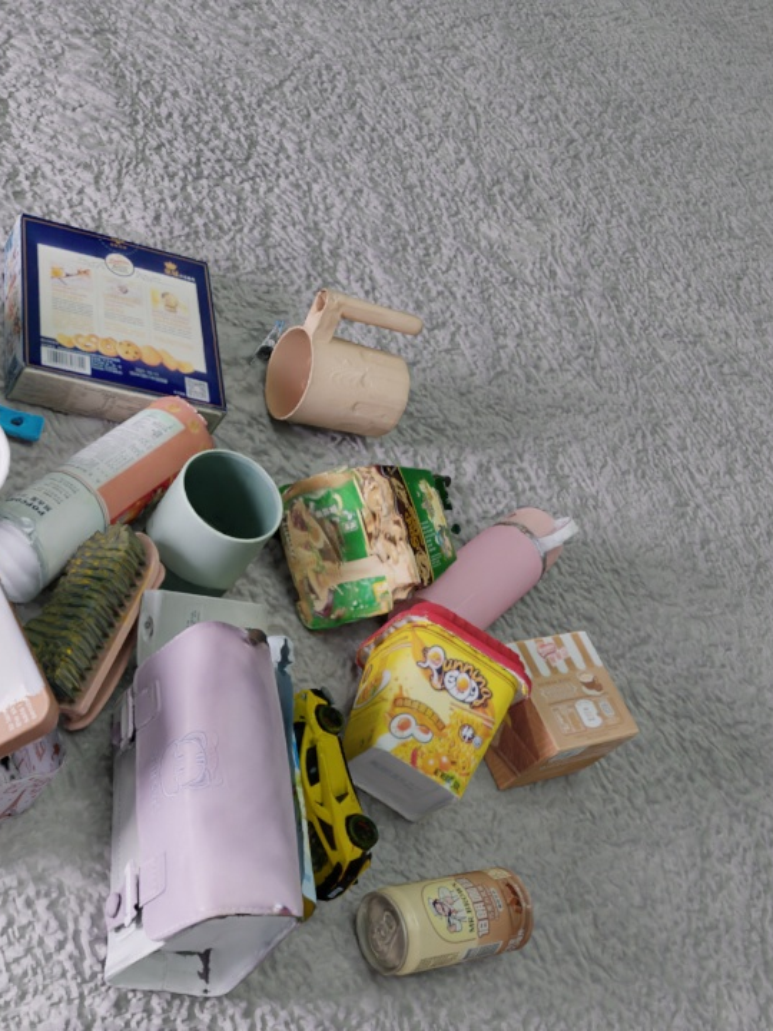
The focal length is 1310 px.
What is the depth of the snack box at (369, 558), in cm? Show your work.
Edges: (282, 545), (458, 545)
Actual size ≈ 14.1 cm
Size in the image = 458 − 282 = 176 px
Distance = focal length × actual size ÷ size in the image = 1310 × 14.1 ÷ 176 = 104.9 cm
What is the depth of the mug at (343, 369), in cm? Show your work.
Edges: (267, 359), (410, 387)
Actual size ≈ 12.9 cm
Size in the image = √((410 − 267)² + (387 − 359)²) = 146 px
Distance = focal length × actual size ÷ size in the image = 1310 × 12.9 ÷ 146 = 115.7 cm
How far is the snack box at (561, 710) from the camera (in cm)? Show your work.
Edges: (559, 633), (559, 776)
Actual size ≈ 11.4 cm
Size in the image = 776 − 633 = 143 px
Distance = focal length × actual size ÷ size in the image = 1310 × 11.4 ÷ 143 = 104.4 cm
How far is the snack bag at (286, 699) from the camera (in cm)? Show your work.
Edges: (279, 635), (313, 911)
Actual size ≈ 18.6 cm
Size in the image = √((313 − 279)² + (911 − 635)²) = 278 px
Distance = focal length × actual size ÷ size in the image = 1310 × 18.6 ÷ 278 = 87.6 cm
